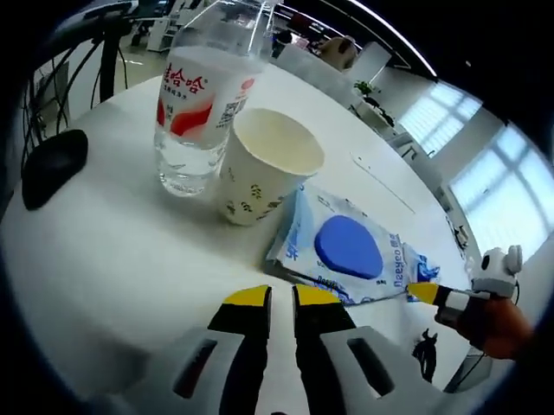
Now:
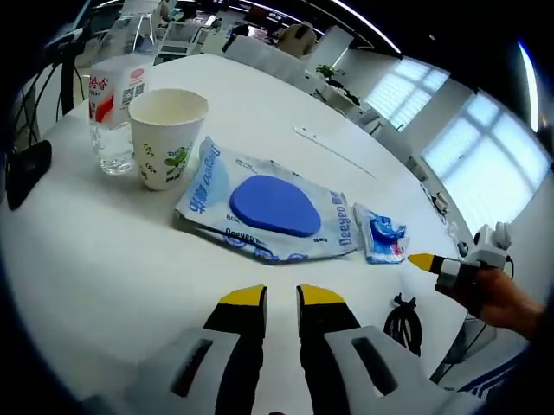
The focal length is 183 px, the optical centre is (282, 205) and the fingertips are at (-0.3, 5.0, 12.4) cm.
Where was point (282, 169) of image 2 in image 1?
[355, 208]
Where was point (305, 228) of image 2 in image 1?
[371, 271]
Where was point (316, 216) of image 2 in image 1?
[379, 259]
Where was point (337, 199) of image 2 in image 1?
[394, 241]
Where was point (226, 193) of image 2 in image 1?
[311, 234]
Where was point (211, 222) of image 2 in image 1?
[305, 270]
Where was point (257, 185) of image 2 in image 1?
[337, 227]
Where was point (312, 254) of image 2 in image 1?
[376, 297]
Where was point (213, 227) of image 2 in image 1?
[307, 275]
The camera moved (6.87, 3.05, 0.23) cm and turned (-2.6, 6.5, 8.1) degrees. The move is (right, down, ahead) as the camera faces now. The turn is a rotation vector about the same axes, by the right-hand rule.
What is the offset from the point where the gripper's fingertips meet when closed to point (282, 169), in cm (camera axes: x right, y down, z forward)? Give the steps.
Match in image 1: (355, 208)
Lens distortion: too large to triangulate
Depth ≈ 24.0 cm
Right of the camera ≈ 0.0 cm
Down from the camera ≈ -4.9 cm
From the fingertips = (right, down, depth) - fingertips = (0.0, -4.9, 24.0) - (-0.3, 5.0, 12.4) = (0.3, -9.9, 11.6) cm
Would closing now pinch that exact spot? no
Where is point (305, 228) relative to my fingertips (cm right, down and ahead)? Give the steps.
Match in image 1: (371, 271)
Lens distortion: too large to triangulate
Depth ≈ 20.0 cm
Right of the camera = (x - centre x) · depth / focal length = (305 - 282) · 20.0 / 183 = 2.5 cm
Down from the camera = (y - centre y) · depth / focal length = (228 - 205) · 20.0 / 183 = 2.5 cm
From the fingertips = (right, down, depth) - fingertips = (2.5, 2.5, 20.0) - (-0.3, 5.0, 12.4) = (2.8, -2.5, 7.6) cm
Would closing now pinch that exact spot? no
